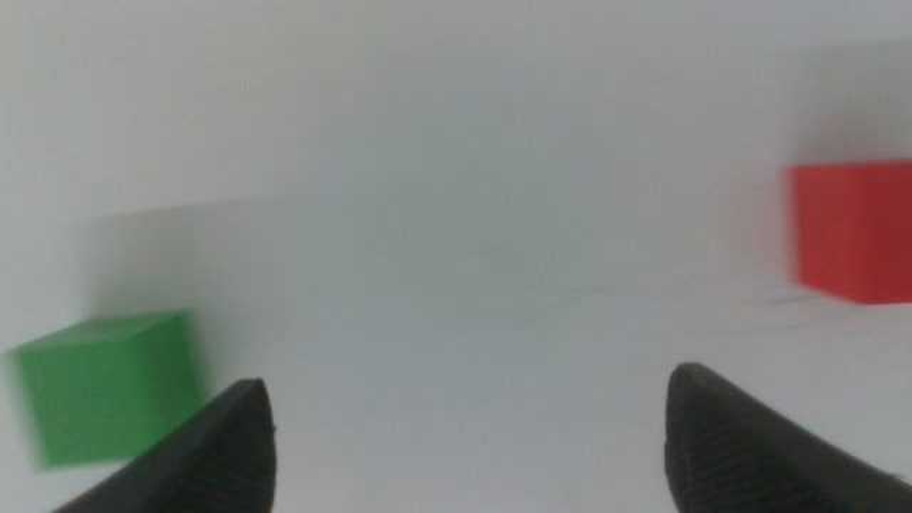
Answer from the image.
To place the green cube seen at (109,372) at the red cube seen at (852,197), which direction across the image would it travel, left or right?
Right
If the robot picked up the red cube seen at (852,197), which way would it have to carry it in the image to reach the green cube seen at (109,372), down or up?
Down
